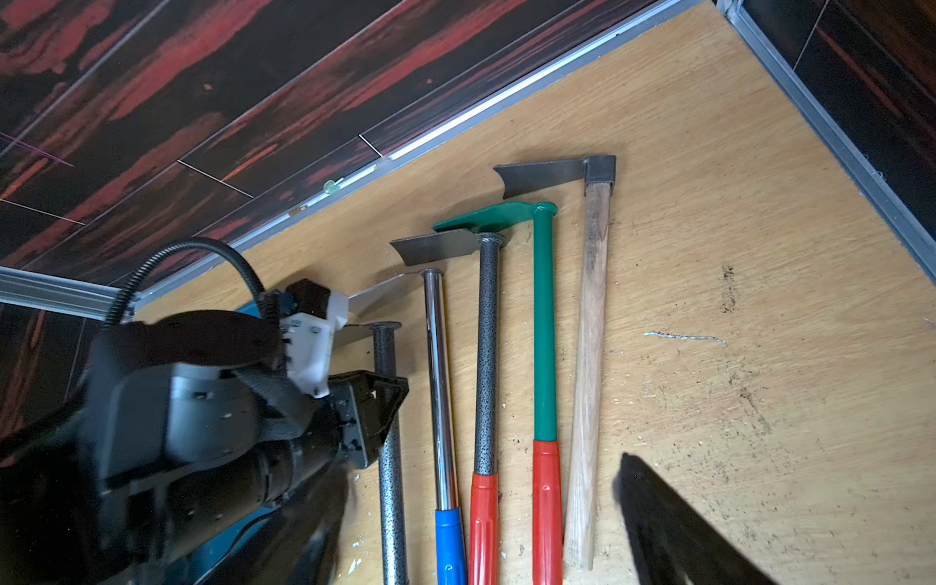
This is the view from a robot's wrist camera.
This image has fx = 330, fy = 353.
Input: Determine whether the red grip at (485, 527) is within 140 mm of the end-effector fingertips. Write 1 for yes and 0 for no.
Output: 0
Input: Give the two-axis move, ignoring depth, that centers the gripper on the blue grip at (450, 546). Measure in mm. Tell me briefly.
Output: 23 mm left and 251 mm down, roughly.
Input: The blue grip at (450, 546) — how far ahead of the fingertips along the approach axis, in mm? Tell me briefly.
Output: Something like 112 mm.
